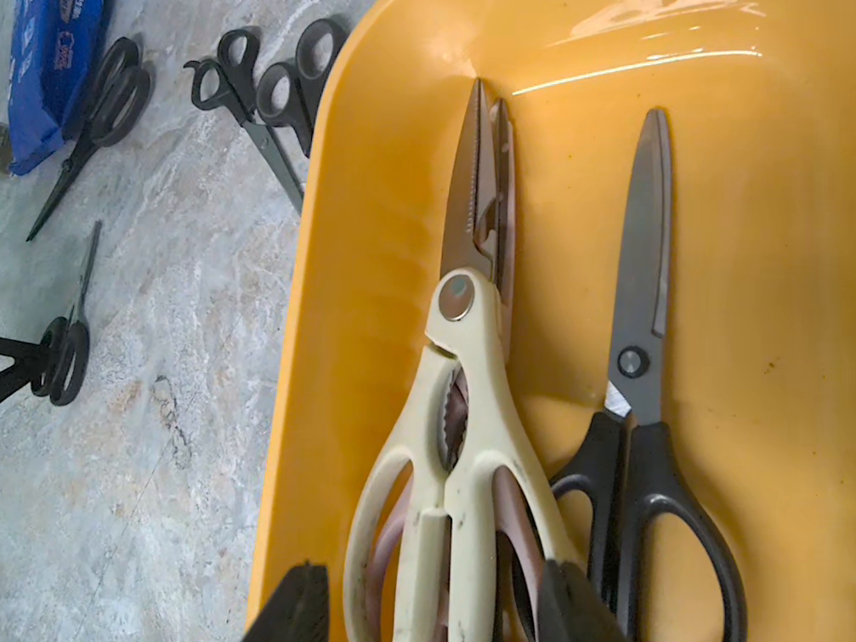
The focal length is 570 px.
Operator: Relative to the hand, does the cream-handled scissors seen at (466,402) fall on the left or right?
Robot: Right
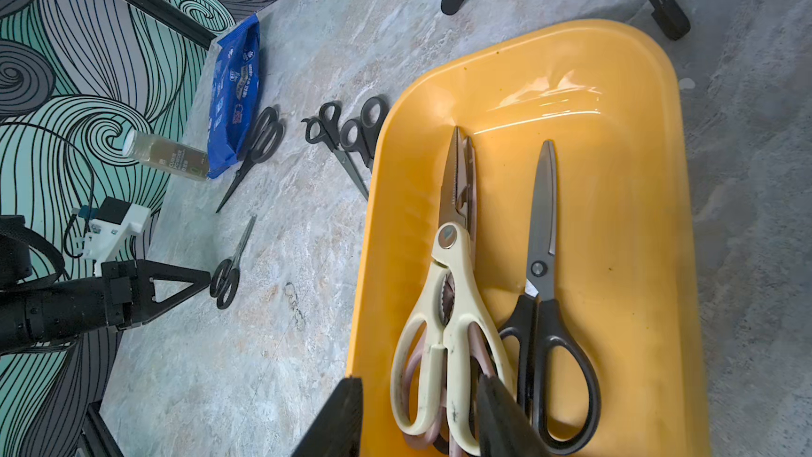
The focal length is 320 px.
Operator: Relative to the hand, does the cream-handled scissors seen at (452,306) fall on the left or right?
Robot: Right
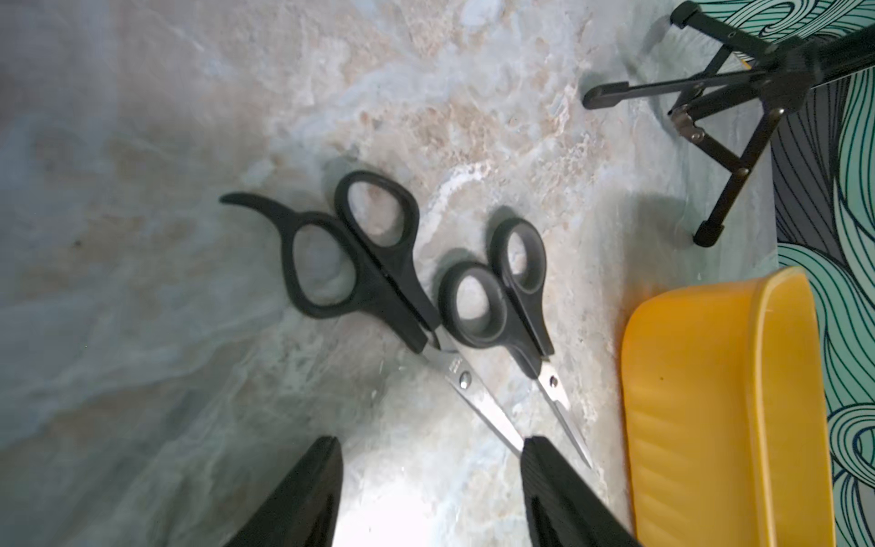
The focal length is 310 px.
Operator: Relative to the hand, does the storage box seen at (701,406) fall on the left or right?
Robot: Right
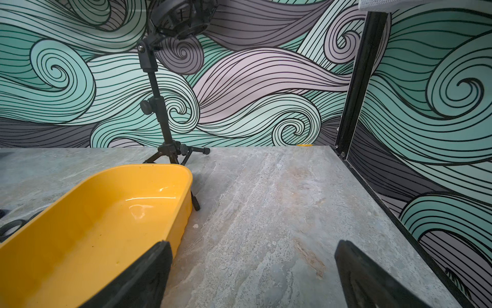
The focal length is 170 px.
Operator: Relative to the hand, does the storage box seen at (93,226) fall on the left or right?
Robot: Left
